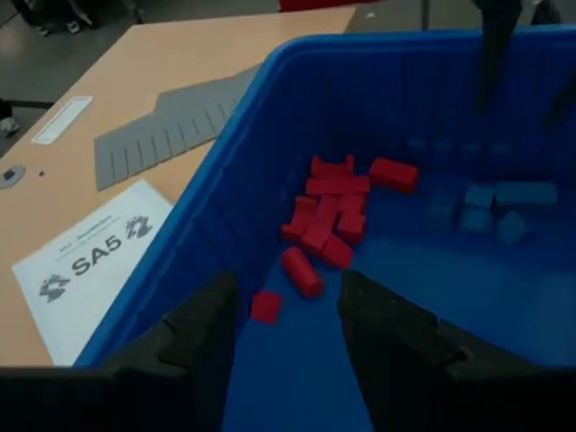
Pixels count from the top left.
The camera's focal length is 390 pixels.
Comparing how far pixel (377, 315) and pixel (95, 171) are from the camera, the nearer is pixel (377, 315).
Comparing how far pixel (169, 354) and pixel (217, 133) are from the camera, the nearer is pixel (169, 354).
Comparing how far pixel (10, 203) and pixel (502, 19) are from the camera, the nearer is pixel (502, 19).
